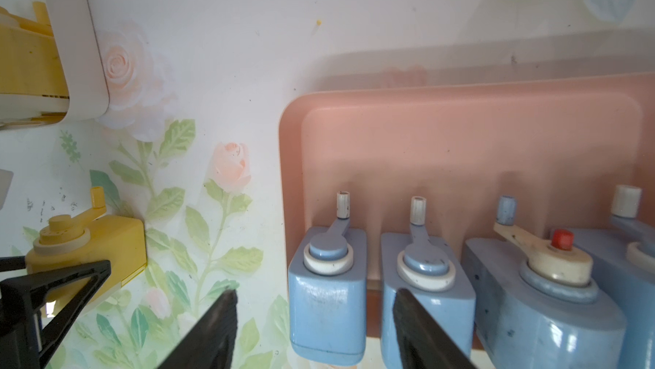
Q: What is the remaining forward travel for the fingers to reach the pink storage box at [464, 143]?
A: ~12.2 centimeters
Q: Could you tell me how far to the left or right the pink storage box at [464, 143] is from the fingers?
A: 12.0 centimeters to the right
